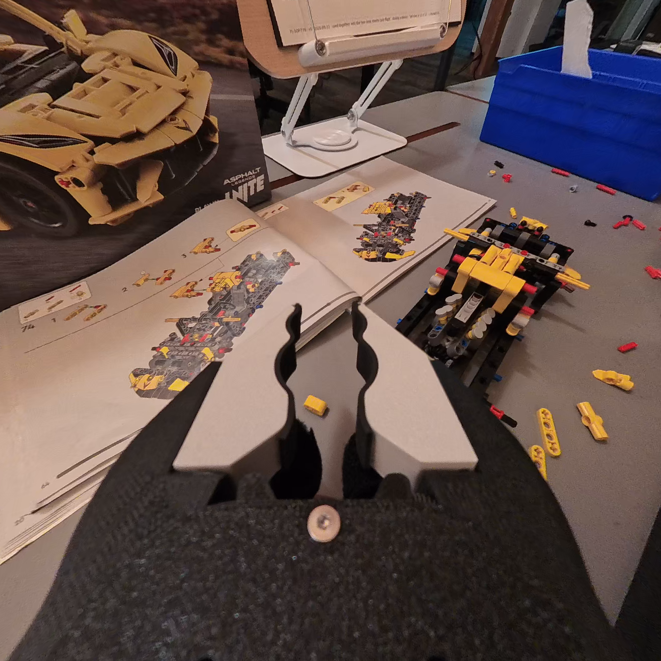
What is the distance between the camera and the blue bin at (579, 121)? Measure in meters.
About 0.376 m
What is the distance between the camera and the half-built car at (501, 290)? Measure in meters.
About 0.181 m
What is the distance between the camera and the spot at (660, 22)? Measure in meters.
About 3.218 m
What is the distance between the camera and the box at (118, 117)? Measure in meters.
About 0.223 m
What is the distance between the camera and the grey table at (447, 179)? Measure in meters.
About 0.403 m
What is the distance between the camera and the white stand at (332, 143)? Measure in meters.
About 0.449 m
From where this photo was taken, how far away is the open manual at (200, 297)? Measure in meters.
About 0.249 m
